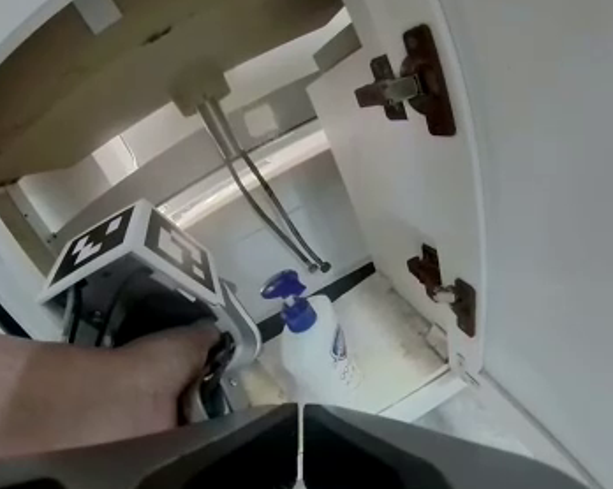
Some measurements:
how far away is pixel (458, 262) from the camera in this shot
The camera is 19.1 centimeters from pixel (458, 262).

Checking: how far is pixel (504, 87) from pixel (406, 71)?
That's roughly 6.5 centimeters.

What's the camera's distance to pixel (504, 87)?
It's roughly 9.5 centimeters from the lens.

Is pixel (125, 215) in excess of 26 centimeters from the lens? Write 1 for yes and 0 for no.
0

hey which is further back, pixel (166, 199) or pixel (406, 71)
It's pixel (166, 199).

